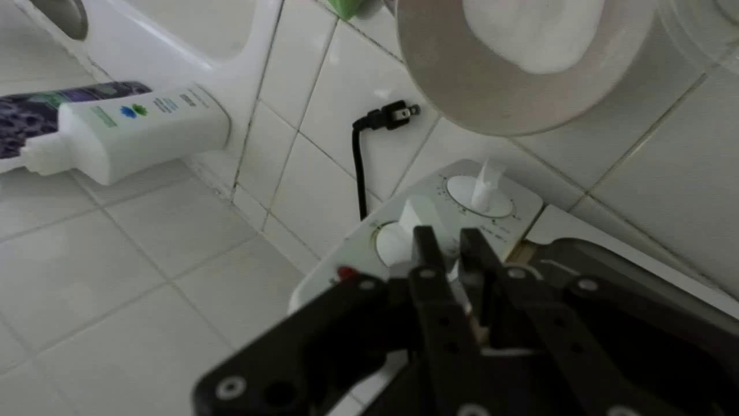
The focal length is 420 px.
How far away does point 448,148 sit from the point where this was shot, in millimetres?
About 318 mm.
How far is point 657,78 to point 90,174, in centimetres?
About 41.9 cm.
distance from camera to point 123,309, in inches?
About 14.2 in.
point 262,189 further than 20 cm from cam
Yep.
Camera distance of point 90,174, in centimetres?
About 36.1 cm.
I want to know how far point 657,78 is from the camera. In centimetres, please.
About 23.3 cm.
